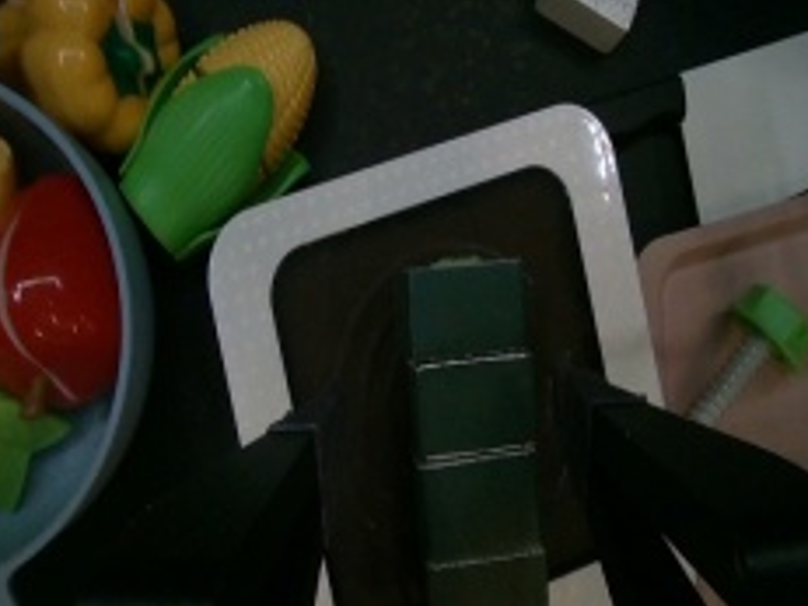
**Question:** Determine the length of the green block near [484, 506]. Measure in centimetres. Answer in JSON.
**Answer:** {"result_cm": 3.5}

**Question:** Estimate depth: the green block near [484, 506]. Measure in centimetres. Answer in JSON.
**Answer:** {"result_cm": 16.9}

